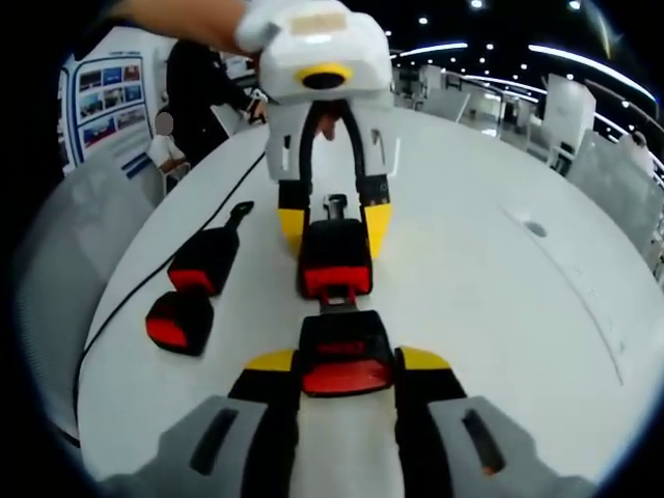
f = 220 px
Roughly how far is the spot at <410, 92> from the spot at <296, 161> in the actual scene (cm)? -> 643.7
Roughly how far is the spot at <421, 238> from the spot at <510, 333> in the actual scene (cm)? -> 12.4
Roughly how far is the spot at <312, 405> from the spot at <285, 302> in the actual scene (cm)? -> 7.8
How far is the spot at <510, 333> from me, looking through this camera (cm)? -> 12.1
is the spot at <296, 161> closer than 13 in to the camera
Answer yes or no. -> yes
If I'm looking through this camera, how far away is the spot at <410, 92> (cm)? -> 454.1
